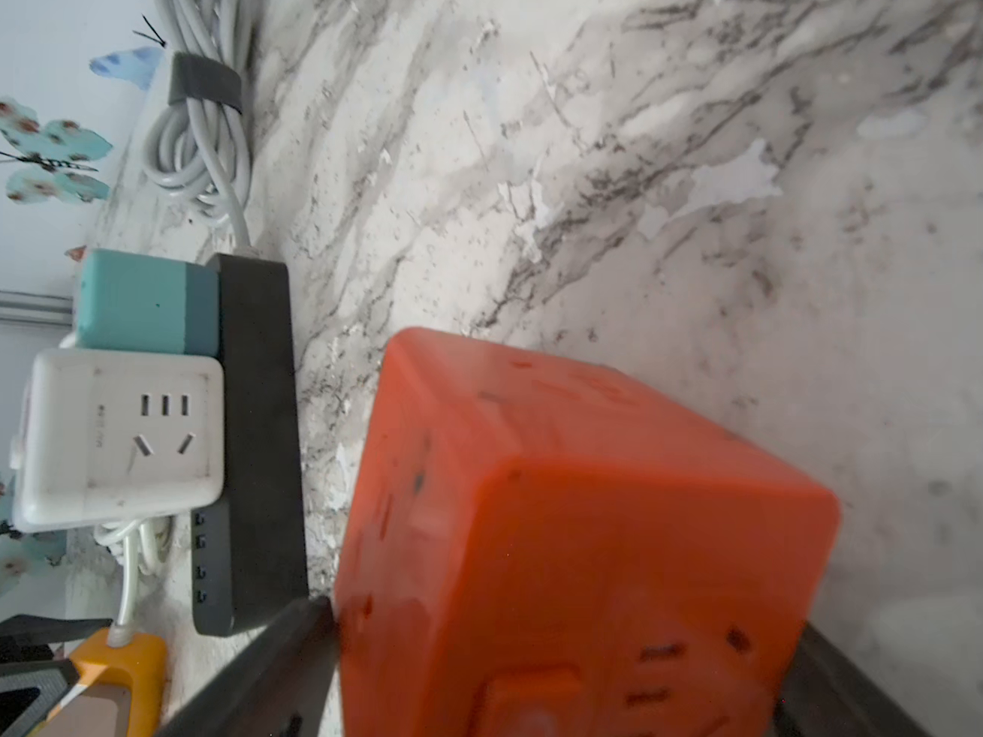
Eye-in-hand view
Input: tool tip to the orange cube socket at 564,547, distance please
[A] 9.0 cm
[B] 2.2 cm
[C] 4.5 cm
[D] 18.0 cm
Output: [C] 4.5 cm
